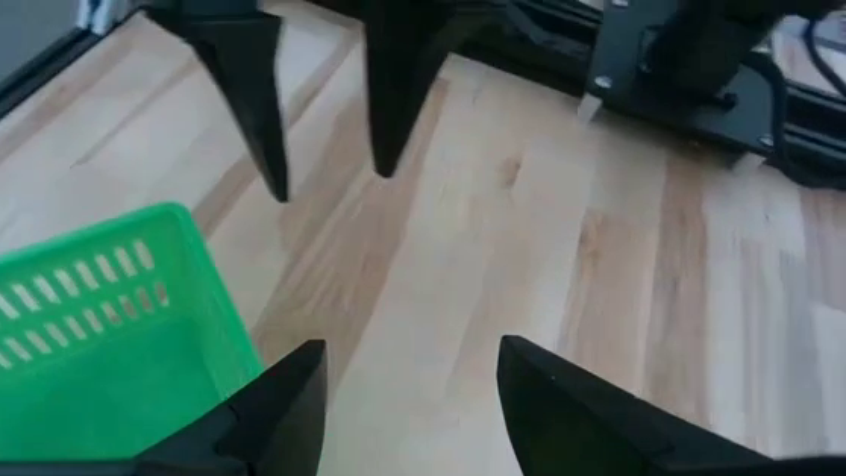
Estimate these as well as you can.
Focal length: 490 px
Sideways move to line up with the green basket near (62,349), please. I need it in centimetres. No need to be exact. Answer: left by 14
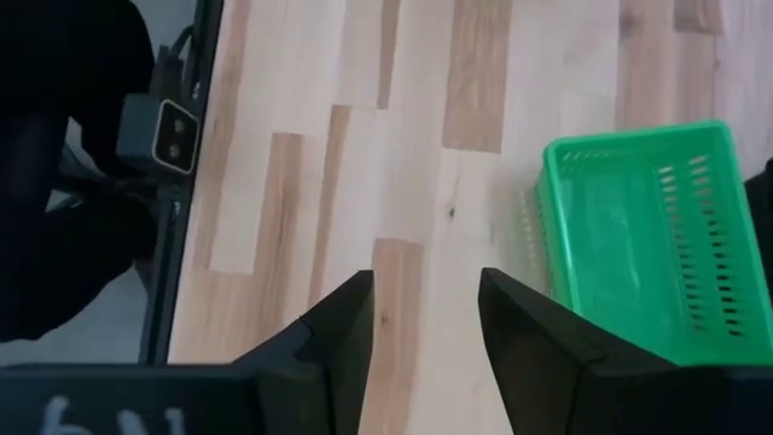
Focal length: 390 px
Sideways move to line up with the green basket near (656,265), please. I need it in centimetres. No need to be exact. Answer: right by 19
